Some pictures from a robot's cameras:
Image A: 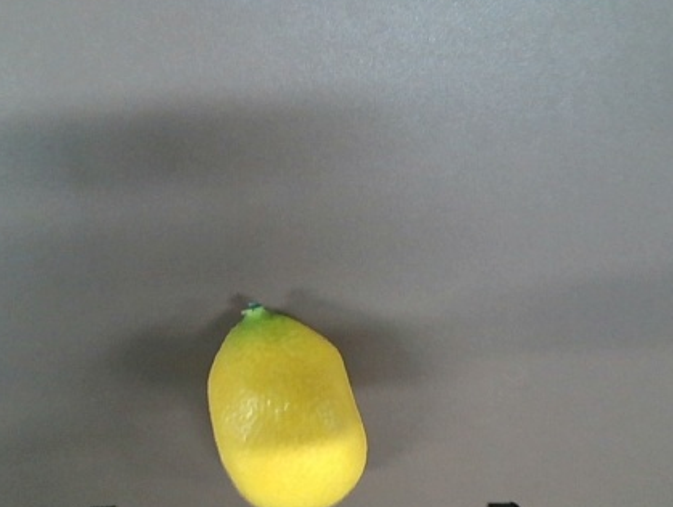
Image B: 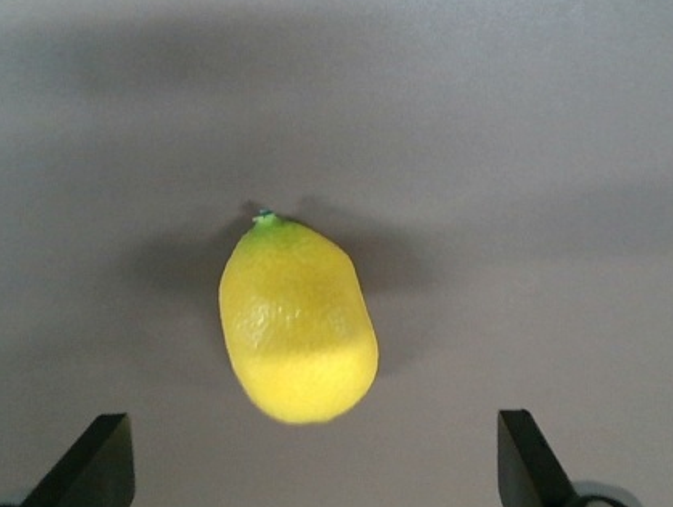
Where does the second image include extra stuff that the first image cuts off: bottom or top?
bottom
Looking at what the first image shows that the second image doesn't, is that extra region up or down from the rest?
up
